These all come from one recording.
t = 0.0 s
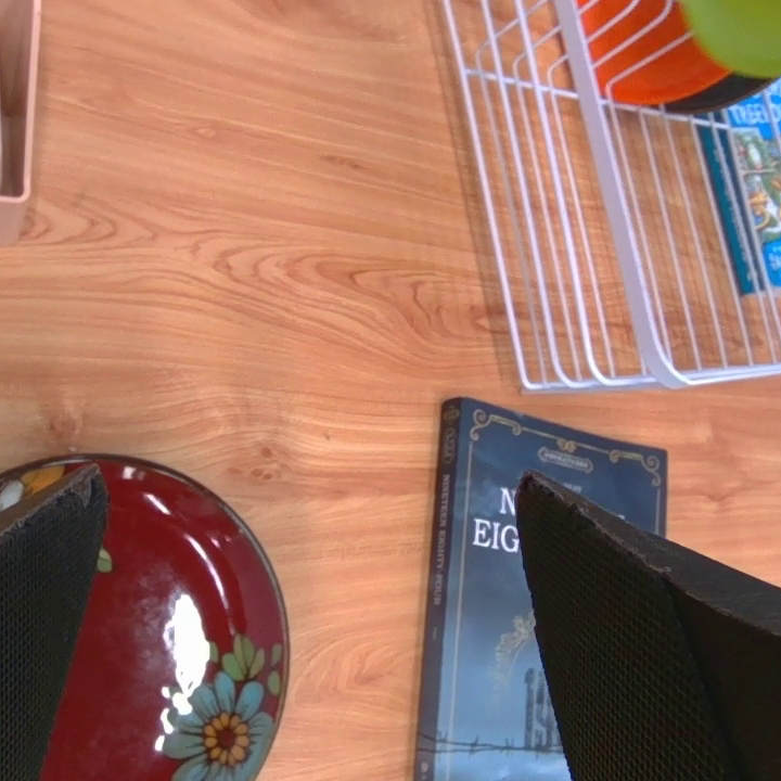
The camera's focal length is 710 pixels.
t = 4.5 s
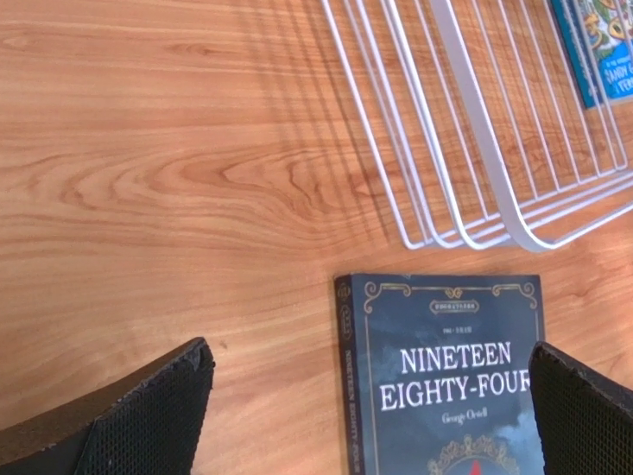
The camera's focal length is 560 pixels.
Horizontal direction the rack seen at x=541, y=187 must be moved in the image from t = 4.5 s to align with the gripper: left.
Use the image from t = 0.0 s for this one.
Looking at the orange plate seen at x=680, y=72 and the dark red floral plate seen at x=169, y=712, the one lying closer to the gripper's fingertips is the dark red floral plate.
